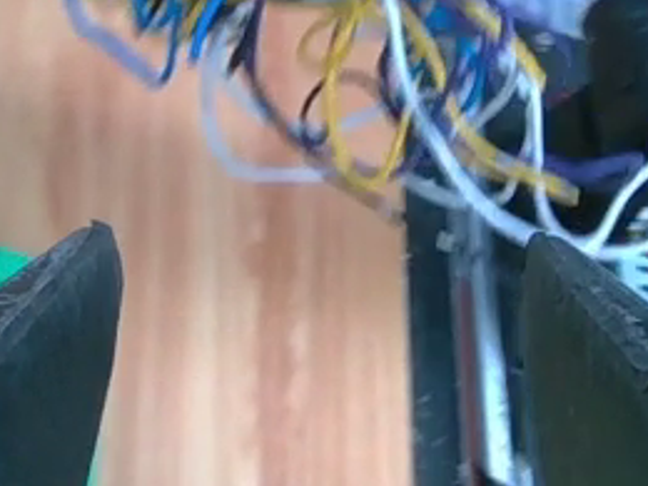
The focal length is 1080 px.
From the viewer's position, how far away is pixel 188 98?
0.485 m

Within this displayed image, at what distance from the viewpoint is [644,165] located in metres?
0.457

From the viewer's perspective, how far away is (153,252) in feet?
1.473

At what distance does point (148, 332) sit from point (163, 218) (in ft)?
0.167

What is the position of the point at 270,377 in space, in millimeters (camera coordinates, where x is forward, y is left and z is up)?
(453, 22, -54)

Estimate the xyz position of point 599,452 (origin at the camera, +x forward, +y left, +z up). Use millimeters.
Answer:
(109, -27, -20)

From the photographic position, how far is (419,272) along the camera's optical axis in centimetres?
51.4

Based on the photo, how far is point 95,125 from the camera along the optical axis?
1.503 ft

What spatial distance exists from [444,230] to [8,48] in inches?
8.72

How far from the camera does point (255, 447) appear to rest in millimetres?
439

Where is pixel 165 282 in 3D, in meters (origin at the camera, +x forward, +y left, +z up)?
(0.446, 0.065, -0.015)

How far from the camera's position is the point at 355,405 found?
1.532 feet

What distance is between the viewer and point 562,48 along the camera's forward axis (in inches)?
23.49

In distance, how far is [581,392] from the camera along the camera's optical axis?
116 millimetres
